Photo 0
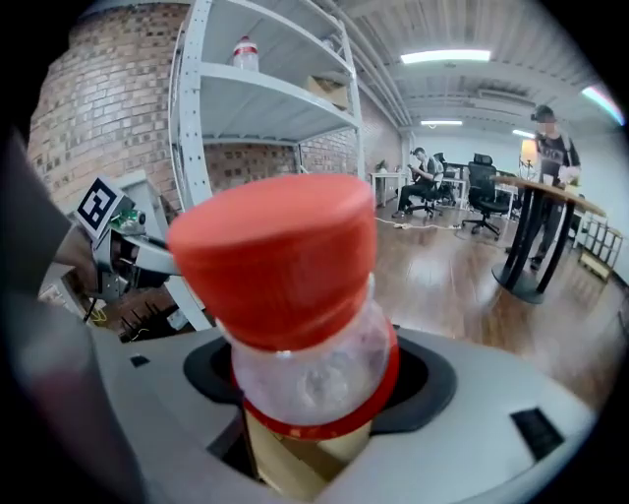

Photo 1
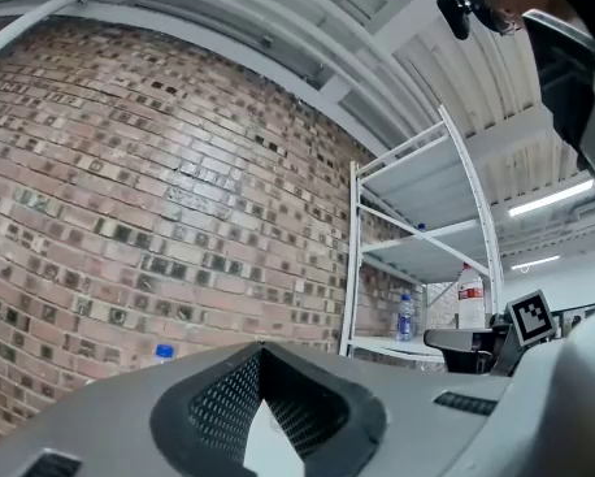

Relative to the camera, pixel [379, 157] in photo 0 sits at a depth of 10 feet.
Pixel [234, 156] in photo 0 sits 3 feet from the camera.
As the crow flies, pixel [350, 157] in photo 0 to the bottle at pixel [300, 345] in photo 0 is 8 feet.
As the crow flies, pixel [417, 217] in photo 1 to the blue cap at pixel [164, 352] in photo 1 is 5 feet.
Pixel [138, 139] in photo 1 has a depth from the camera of 2 feet.
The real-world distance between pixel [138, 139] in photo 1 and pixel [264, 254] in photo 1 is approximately 2 feet.
